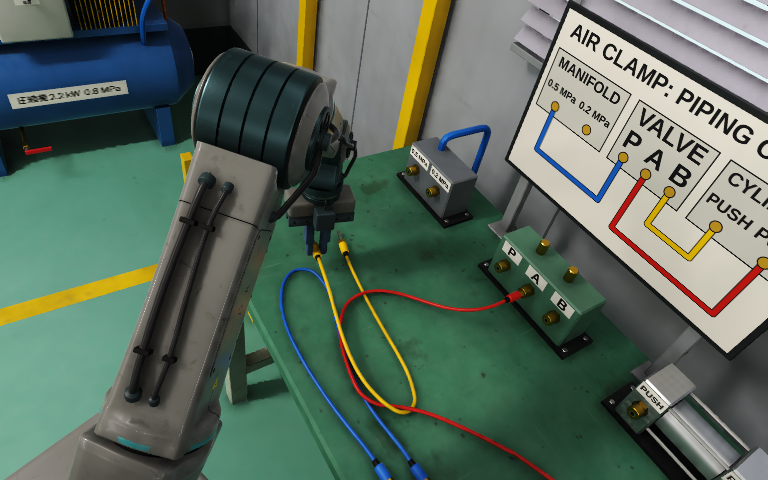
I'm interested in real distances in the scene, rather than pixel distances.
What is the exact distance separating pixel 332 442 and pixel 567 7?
30.15 inches

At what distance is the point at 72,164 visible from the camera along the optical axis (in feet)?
7.239

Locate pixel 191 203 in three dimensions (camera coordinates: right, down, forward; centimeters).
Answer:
(-14.4, -2.7, 38.7)

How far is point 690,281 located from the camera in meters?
0.787

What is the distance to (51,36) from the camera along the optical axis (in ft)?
5.954

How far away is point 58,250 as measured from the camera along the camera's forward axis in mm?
1881

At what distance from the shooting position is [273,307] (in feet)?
2.917

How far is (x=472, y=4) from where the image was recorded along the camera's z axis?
1262 mm

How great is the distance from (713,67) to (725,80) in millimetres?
29

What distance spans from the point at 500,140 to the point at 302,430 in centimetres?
102.0

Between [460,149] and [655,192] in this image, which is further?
[460,149]

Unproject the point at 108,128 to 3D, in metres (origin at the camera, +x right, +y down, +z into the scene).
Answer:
(-1.284, -0.520, 2.413)

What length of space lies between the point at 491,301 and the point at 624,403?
0.278m

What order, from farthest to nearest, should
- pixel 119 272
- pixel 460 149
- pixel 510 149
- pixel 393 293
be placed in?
pixel 119 272
pixel 460 149
pixel 510 149
pixel 393 293

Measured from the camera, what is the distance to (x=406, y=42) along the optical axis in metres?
1.525

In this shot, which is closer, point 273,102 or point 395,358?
point 273,102

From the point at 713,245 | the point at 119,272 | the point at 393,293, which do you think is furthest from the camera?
the point at 119,272

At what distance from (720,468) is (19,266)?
6.772ft

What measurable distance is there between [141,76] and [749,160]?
2104 millimetres

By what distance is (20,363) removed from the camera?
156.7 cm

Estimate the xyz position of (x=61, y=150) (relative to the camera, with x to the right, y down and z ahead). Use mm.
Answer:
(-1405, -390, 2256)

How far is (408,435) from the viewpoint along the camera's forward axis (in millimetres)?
768

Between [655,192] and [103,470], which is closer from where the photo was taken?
[103,470]
